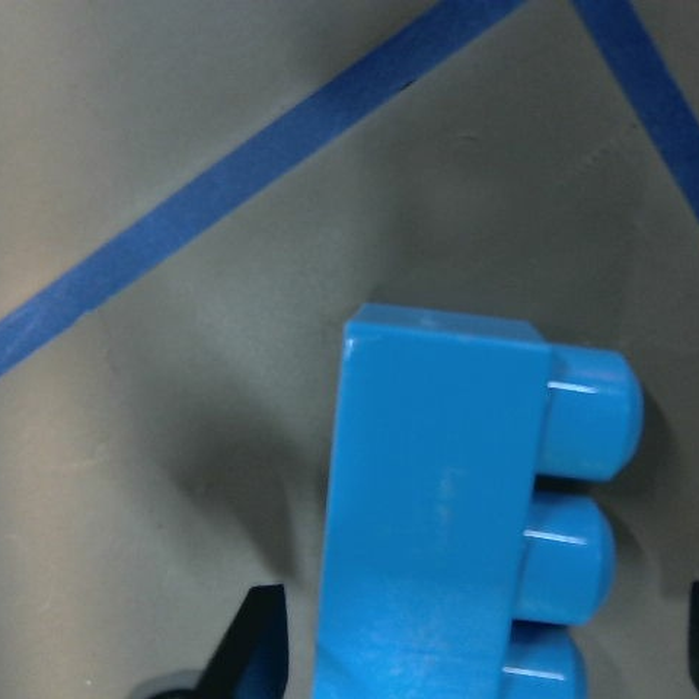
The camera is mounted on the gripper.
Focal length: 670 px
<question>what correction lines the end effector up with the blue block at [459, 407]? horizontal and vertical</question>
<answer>Left 9 mm, then up 52 mm</answer>
